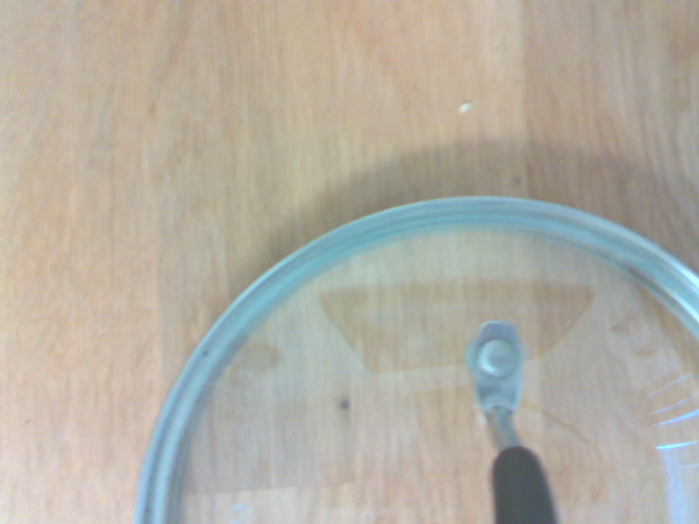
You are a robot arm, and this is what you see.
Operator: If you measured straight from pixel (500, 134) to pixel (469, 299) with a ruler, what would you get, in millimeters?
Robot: 46mm
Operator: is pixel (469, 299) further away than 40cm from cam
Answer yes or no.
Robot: No
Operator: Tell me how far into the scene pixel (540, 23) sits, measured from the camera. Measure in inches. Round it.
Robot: 7in
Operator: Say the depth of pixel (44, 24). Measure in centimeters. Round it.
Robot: 18cm
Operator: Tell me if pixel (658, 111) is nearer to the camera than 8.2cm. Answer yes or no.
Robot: No
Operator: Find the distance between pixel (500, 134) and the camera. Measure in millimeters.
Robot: 182mm
